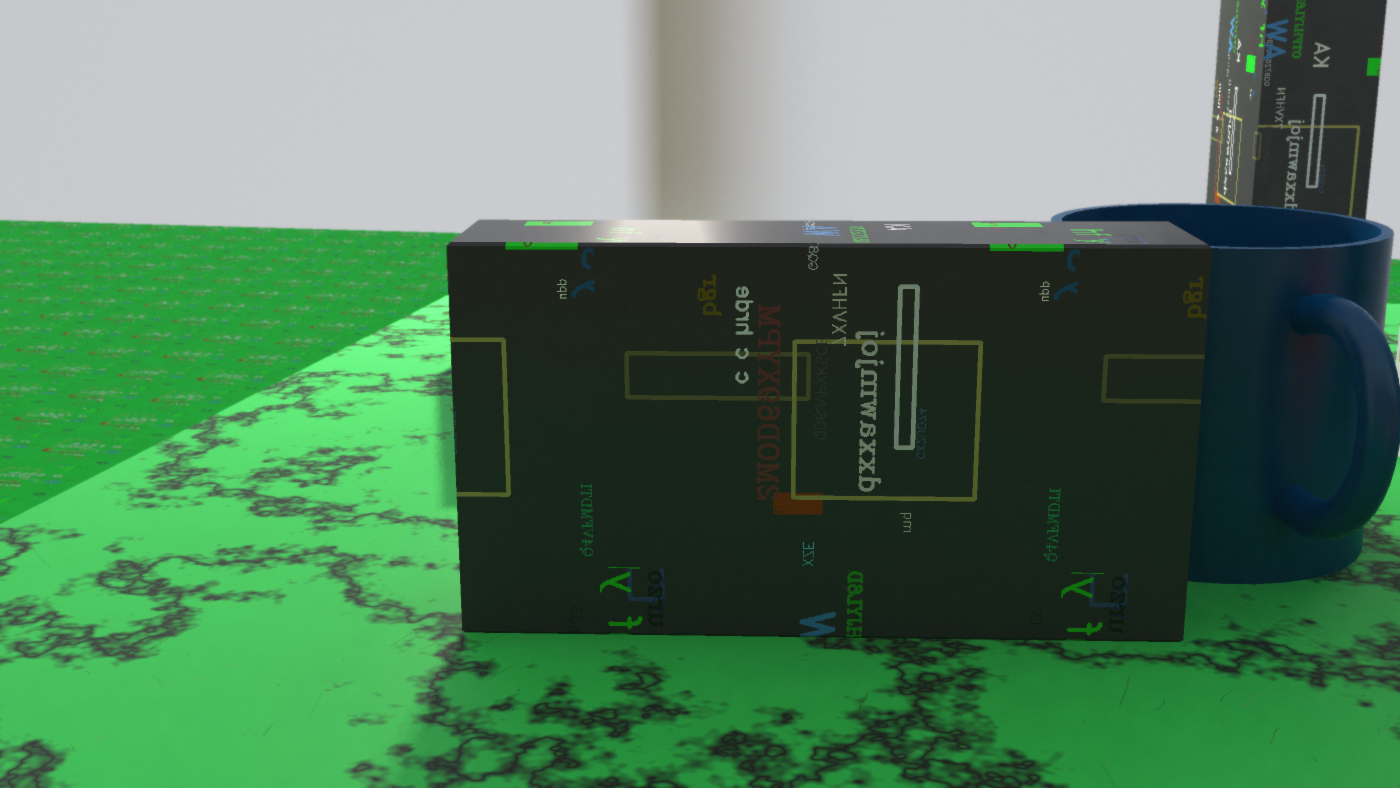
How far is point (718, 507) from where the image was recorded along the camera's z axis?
1.246ft

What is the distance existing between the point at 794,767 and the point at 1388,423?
16.5 centimetres

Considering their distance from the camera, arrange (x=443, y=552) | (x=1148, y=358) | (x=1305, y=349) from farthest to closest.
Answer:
(x=443, y=552)
(x=1305, y=349)
(x=1148, y=358)

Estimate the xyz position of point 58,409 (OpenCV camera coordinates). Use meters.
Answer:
(-1.235, 0.030, 3.106)

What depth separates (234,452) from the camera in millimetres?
545

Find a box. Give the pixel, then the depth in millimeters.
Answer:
[827, 427], 374 millimeters

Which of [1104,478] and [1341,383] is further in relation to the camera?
[1341,383]

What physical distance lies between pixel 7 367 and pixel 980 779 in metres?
3.497

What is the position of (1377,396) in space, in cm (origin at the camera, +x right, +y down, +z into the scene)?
(15.8, 0.1, 37.5)

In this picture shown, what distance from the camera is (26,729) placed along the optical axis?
340 mm

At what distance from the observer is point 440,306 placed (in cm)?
79.7

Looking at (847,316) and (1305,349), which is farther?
(1305,349)

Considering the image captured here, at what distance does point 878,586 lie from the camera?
1.256 ft

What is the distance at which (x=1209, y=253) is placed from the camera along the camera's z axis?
0.361 metres

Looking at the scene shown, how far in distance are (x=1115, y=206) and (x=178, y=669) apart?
0.958 ft

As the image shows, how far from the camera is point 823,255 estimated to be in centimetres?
36.4

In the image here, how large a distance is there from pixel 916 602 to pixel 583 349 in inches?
3.91

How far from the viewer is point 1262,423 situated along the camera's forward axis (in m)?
0.411
